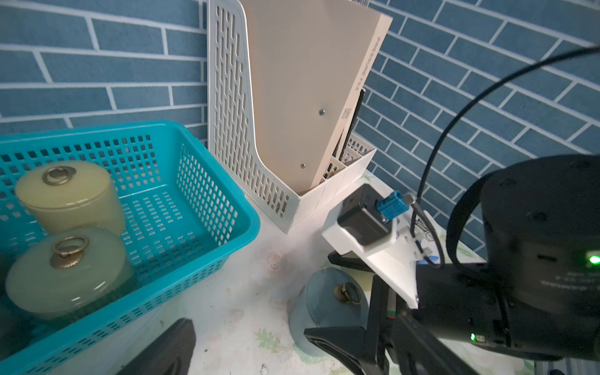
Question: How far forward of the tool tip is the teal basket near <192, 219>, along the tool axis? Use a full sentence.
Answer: The along-axis distance from the fingertips to the teal basket near <192, 219> works out to 0.249 m.

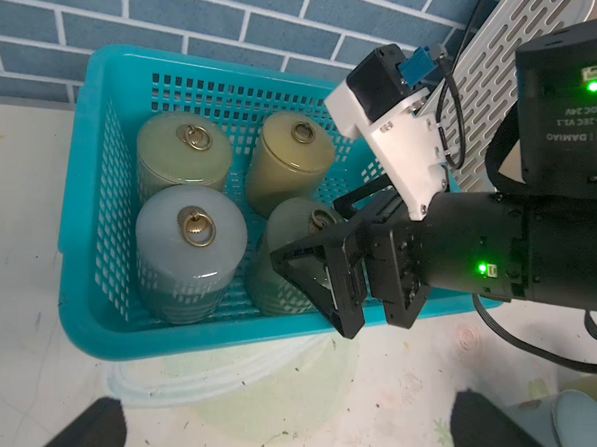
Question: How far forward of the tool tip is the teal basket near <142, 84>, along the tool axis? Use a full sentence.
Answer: The along-axis distance from the fingertips to the teal basket near <142, 84> works out to 0.283 m.

